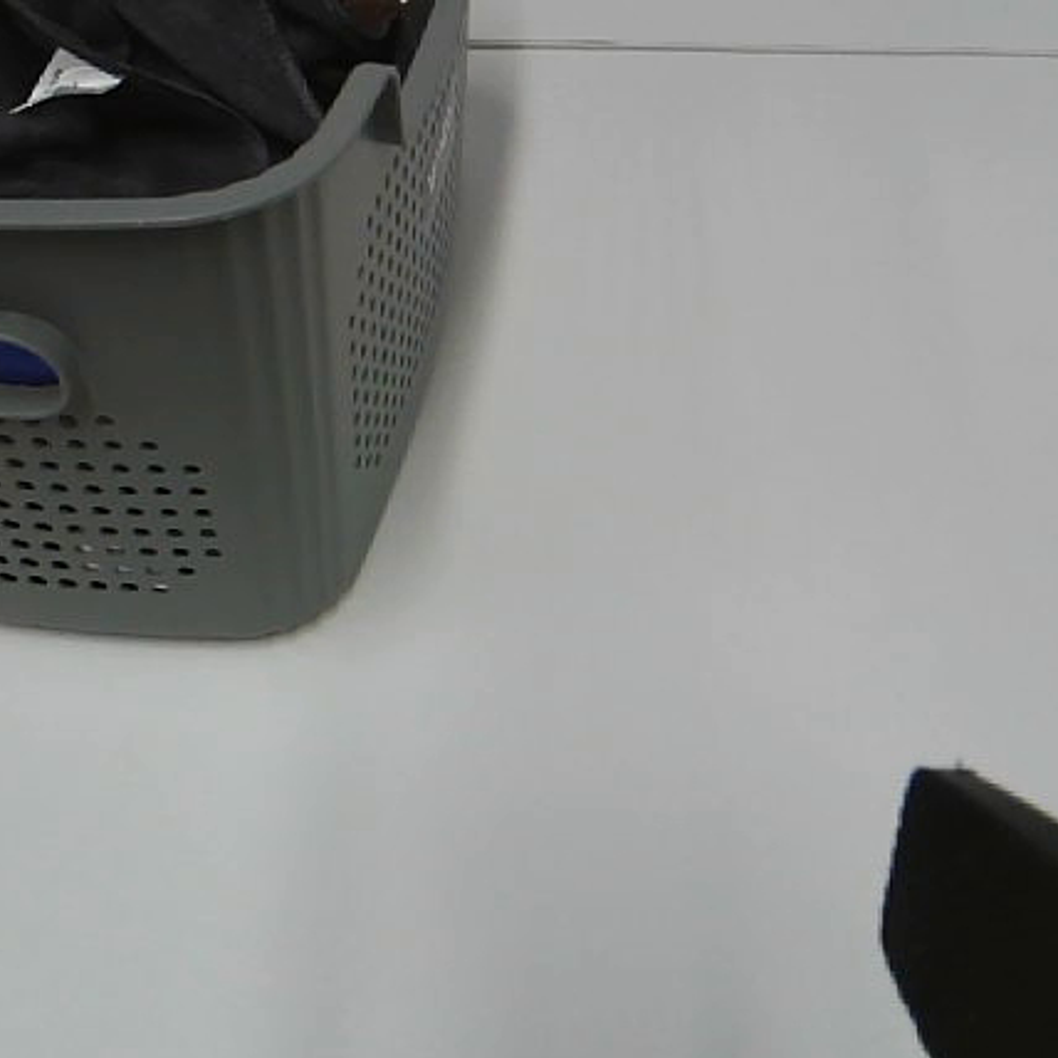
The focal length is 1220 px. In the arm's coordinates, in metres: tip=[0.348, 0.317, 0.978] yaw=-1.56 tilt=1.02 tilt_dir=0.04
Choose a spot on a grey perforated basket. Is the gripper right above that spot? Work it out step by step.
Grey perforated basket: pixel (255, 372)
Spot straight below the gripper: below the picture
Offset right in the picture ~ -0.042 m
Offset up in the picture ~ 0.184 m
Picture right, in the arm's axes = (cos(yaw), sin(yaw)) = (cos(-1.56), sin(-1.56)) = (0.011, -1.000)
Picture up, in the arm's axes = (-sin(yaw), cos(yaw)) = (1.000, 0.011)
Move = offset right * picture right + offset up * picture up = -0.042 * (0.011, -1.000) + 0.184 * (1.000, 0.011) = (0.184, 0.044) m
Target = tip + move = (0.348, 0.317) + (0.184, 0.044) = (0.532, 0.361) m
Distance to move = sqrt(0.184**2 + 0.044**2) = 0.189 m
Lined up (within 0.02 m)? 0.189 >= 0.02, so no
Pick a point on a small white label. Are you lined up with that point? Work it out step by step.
Small white label: pixel (72, 75)
Spot straight below the gripper: below the picture
Offset right in the picture ~ -0.126 m
Offset up in the picture ~ 0.363 m
Picture right, in the arm's axes = (cos(yaw), sin(yaw)) = (cos(-1.56), sin(-1.56)) = (0.011, -1.000)
Picture up, in the arm's axes = (-sin(yaw), cos(yaw)) = (1.000, 0.011)
Move = offset right * picture right + offset up * picture up = -0.126 * (0.011, -1.000) + 0.363 * (1.000, 0.011) = (0.362, 0.130) m
Target = tip + move = (0.348, 0.317) + (0.362, 0.130) = (0.710, 0.447) m
Distance to move = sqrt(0.362**2 + 0.130**2) = 0.385 m
Lined up (within 0.02 m)? 0.385 >= 0.02, so no
